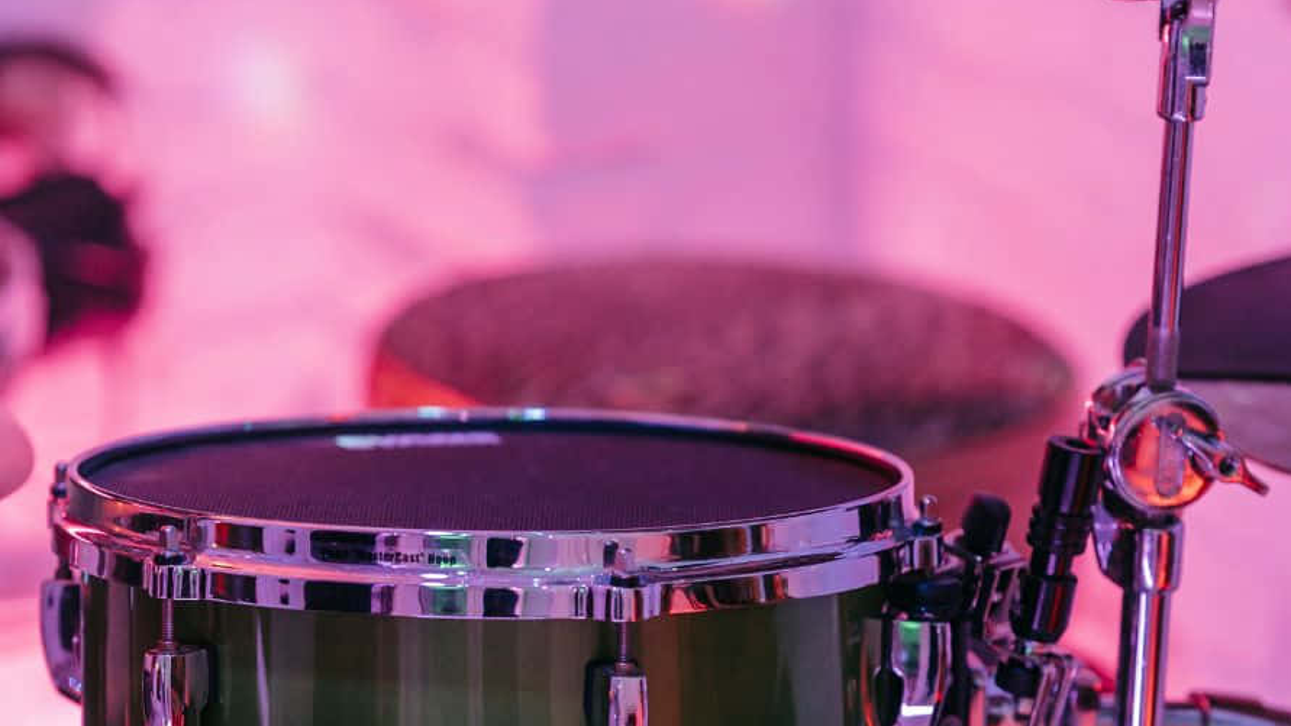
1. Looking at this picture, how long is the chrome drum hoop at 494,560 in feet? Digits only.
1.1
